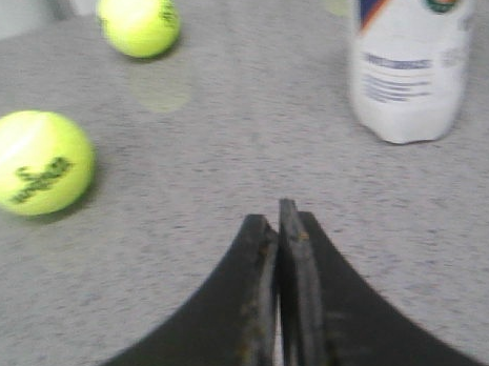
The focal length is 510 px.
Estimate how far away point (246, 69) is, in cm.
44.4
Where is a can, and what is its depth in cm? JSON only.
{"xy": [412, 17], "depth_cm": 27.7}
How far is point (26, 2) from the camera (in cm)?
54.5
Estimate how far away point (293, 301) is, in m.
0.09
